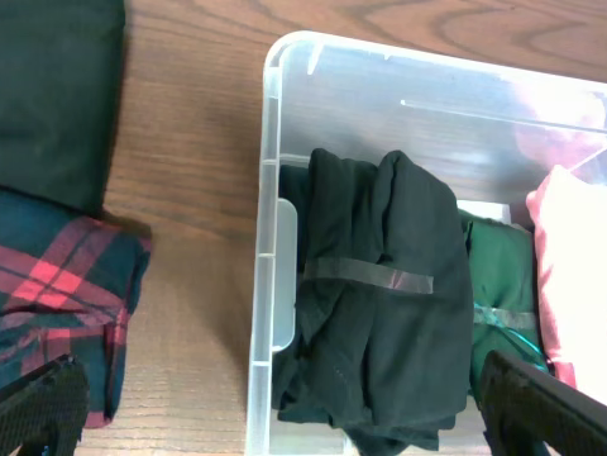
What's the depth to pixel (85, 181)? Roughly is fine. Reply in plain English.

Pixel (85, 181) has a depth from the camera of 29 cm.

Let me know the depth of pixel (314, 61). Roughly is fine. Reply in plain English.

Looking through the camera, pixel (314, 61) is about 25 cm away.

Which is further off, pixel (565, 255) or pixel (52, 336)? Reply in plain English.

As for pixel (565, 255) and pixel (52, 336), the farther away is pixel (565, 255).

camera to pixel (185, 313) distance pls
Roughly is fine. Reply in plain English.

The camera depth at pixel (185, 313) is 31 cm.

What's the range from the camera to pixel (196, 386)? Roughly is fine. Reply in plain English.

Seen from the camera, pixel (196, 386) lies at a depth of 30 cm.

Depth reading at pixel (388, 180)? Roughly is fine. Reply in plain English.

Along the camera's viewing axis, pixel (388, 180) is 25 cm out.

